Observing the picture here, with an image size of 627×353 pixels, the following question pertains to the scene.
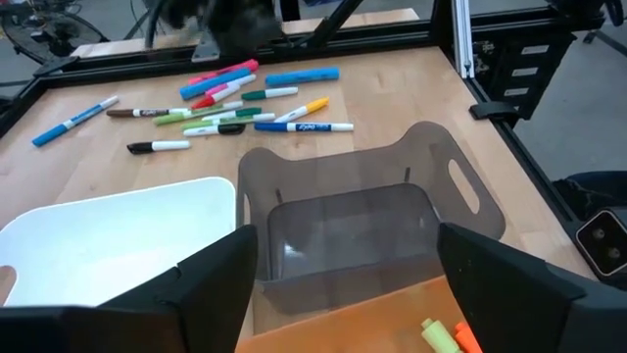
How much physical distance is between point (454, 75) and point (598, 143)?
1.40 metres

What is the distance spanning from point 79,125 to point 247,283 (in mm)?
543

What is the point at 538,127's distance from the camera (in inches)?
59.59

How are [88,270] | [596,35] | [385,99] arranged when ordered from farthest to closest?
[596,35]
[385,99]
[88,270]

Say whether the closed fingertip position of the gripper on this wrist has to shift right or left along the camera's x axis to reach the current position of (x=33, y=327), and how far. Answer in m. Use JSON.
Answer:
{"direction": "left", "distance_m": 0.042}

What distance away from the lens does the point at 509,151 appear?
37.5cm

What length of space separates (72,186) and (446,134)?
17.65 inches

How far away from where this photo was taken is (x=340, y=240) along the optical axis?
31.6 cm

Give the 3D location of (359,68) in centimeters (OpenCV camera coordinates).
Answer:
(7.2, -18.6, 52.9)

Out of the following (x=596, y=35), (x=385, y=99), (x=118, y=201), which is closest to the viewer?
(x=118, y=201)

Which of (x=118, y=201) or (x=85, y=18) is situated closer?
(x=118, y=201)

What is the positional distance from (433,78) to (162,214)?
16.69 inches

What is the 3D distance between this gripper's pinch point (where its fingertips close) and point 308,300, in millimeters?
160

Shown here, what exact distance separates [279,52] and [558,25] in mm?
480

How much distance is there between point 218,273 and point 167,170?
14.75 inches

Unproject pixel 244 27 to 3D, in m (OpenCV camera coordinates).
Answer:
(-0.080, -0.168, 0.350)

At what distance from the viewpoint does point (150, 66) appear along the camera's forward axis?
0.57 meters

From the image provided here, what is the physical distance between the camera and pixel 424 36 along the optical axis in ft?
1.80

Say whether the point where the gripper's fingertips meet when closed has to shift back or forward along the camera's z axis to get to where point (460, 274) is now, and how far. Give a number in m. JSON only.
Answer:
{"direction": "back", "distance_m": 0.017}

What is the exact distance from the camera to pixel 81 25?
200.5cm

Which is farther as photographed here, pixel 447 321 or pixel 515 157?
pixel 515 157

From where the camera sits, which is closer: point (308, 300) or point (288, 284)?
point (288, 284)

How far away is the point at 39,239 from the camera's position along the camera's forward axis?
0.911 feet

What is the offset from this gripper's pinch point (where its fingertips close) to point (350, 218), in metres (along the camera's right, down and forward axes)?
(0.026, 0.021, 0.223)

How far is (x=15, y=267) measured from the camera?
261 mm

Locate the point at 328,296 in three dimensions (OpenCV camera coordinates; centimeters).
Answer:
(1.0, 9.2, 25.0)

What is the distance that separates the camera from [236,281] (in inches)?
3.36
